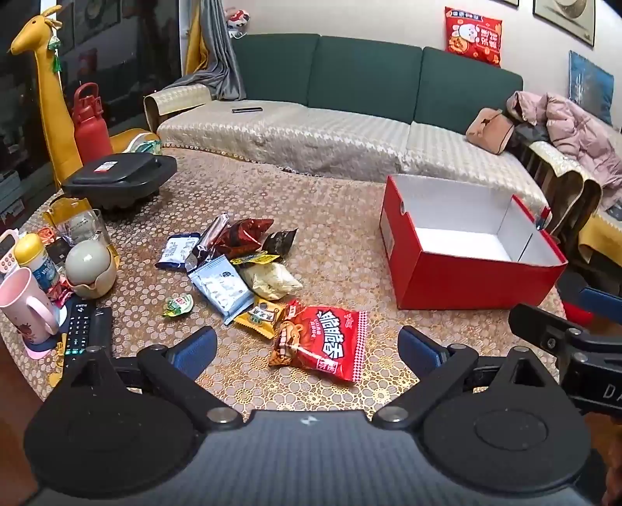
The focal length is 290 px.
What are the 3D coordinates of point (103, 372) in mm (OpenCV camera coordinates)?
(-60, 33, 66)

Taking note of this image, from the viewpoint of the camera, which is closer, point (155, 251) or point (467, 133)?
point (155, 251)

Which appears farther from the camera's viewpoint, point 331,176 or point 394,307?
point 331,176

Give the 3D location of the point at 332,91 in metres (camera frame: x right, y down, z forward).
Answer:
(0.139, -0.987, 1.513)

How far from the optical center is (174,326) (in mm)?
358

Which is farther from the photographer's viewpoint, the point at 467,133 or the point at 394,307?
the point at 467,133

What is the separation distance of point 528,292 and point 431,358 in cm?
40.3

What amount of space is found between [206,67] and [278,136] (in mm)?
1047

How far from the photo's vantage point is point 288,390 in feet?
0.998

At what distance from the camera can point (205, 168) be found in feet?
2.380

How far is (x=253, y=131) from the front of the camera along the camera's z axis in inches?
47.26

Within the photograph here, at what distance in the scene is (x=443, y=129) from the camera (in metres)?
1.396

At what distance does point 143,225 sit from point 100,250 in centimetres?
17.2

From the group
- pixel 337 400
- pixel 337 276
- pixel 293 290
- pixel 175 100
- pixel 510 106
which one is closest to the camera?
pixel 337 400

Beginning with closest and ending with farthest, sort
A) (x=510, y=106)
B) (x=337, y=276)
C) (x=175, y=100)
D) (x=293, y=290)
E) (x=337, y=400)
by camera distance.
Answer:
1. (x=337, y=400)
2. (x=293, y=290)
3. (x=337, y=276)
4. (x=510, y=106)
5. (x=175, y=100)

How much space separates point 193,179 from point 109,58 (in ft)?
5.605

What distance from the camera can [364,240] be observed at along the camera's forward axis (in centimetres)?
51.4

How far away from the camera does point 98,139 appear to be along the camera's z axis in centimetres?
57.6

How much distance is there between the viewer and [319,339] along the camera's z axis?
0.324 m

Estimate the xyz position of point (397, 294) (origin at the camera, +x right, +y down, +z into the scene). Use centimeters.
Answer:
(12.9, 5.0, 41.1)

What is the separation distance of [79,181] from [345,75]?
1502mm

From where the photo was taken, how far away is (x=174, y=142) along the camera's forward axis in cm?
135.6

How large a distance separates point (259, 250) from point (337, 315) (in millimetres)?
169
